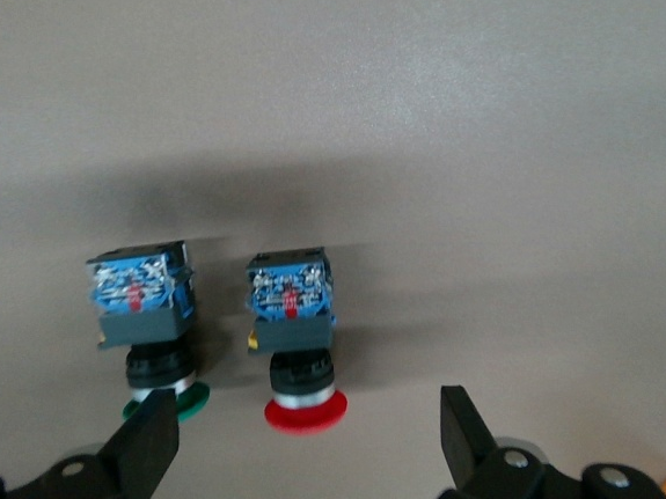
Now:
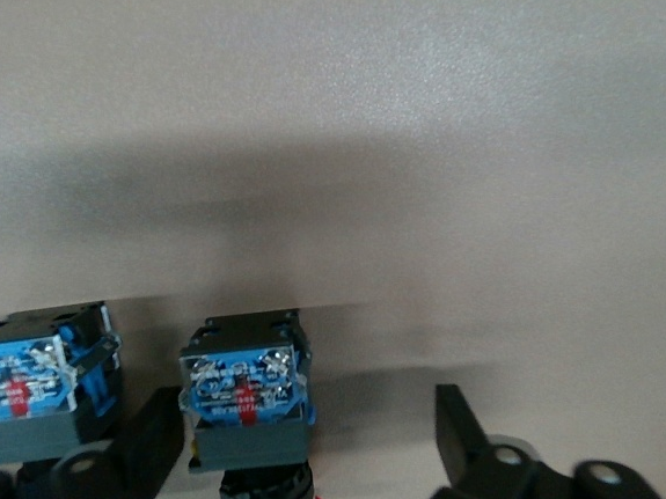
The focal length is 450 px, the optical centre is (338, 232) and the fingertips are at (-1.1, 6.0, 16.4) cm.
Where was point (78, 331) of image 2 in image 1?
[172, 255]
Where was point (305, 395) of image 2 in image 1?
[330, 303]
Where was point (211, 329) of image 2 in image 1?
[263, 257]
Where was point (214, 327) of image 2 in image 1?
[265, 256]
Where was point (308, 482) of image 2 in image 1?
[330, 368]
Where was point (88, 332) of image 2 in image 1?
[179, 257]
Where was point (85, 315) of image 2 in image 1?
[175, 246]
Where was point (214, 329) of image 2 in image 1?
[266, 257]
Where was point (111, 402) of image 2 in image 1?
[191, 310]
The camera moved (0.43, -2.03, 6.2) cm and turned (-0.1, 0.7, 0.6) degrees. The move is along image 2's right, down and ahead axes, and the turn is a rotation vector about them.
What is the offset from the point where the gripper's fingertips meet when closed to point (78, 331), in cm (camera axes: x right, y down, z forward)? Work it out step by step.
Match in image 1: (172, 255)
Lens distortion: small
With the camera's turn undone = (172, 255) rotated by (0.1, -0.7, -0.6) degrees = (166, 256)
Shift in x = 166 - 78 = 88 px
Pixels from centre = 166 - 338 = -172 px
Depth = (focal length * move right - pixels from centre * move ahead) / shift = (450 * 0.43 - (-172) * 6.2) / 88 = (193.5 - (-1066.4)) / 88 = 1259.9 / 88 = 14.3 cm
Right of the camera = (x - centre x) * depth / focal length = (78 - 338) * 14.3 / 450 = -8.3 cm
Down from the camera = (y - centre y) * depth / focal length = (331 - 232) * 14.3 / 450 = 3.1 cm
From the fingertips = (right, down, depth) - fingertips = (-8.3, 3.1, 14.3) - (-1.1, 6.0, 16.4) = (-7.2, -2.9, -2.1) cm
Would the fingertips close on that exact spot? no
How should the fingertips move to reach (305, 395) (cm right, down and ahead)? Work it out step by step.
Match in image 1: (330, 303)
Lens distortion: small
With the camera's turn undone = (330, 303) rotated by (0.1, -0.7, -0.6) degrees = (325, 302)
Shift in y = 302 - 395 = -93 px
Pixels from centre = 302 - 232 = 70 px
Depth = (focal length * move down - pixels from centre * move ahead) / shift = (450 * (-2.03) - 70 * 6.2) / (-93) = (-913.5 - 434) / (-93) = -1347.5 / (-93) = 14.5 cm
Right of the camera = (x - centre x) * depth / focal length = (305 - 338) * 14.5 / 450 = -1.1 cm
Down from the camera = (y - centre y) * depth / focal length = (395 - 232) * 14.5 / 450 = 5.3 cm
From the fingertips = (right, down, depth) - fingertips = (-1.1, 5.3, 14.5) - (-1.1, 6.0, 16.4) = (0.0, -0.7, -1.9) cm
Would the fingertips close on that exact spot? yes
